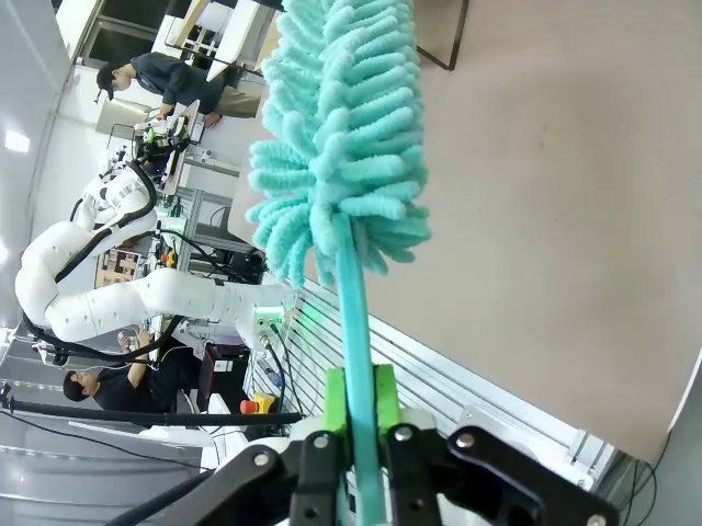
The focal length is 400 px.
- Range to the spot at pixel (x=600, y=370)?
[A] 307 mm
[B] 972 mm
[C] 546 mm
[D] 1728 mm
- A
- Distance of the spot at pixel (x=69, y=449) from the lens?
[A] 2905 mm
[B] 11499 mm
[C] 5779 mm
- A
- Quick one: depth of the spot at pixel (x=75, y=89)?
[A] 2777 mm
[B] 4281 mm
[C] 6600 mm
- B
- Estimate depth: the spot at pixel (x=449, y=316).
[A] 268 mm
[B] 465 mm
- B
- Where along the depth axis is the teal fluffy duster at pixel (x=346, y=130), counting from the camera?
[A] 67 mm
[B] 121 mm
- B
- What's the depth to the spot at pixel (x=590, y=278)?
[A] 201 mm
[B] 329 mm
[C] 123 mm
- B
